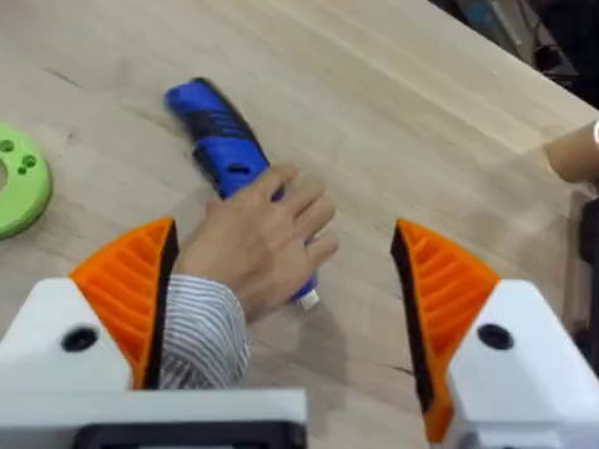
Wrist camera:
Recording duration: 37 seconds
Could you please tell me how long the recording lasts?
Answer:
37 seconds
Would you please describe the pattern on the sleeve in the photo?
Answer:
The sleeve has thin dark and white stripes.
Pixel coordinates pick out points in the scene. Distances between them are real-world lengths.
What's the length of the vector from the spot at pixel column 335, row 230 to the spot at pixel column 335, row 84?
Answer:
Somewhere around 127 mm.
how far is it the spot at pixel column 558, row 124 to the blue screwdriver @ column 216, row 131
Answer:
Best guess: 359 mm.
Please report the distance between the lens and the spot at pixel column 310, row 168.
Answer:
About 386 mm from the camera.
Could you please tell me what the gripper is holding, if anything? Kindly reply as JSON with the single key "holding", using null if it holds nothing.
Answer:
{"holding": null}
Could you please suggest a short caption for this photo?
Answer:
Hand reaching over a wooden table
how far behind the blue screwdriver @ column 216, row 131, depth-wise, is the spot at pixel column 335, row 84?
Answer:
Approximately 51 mm.
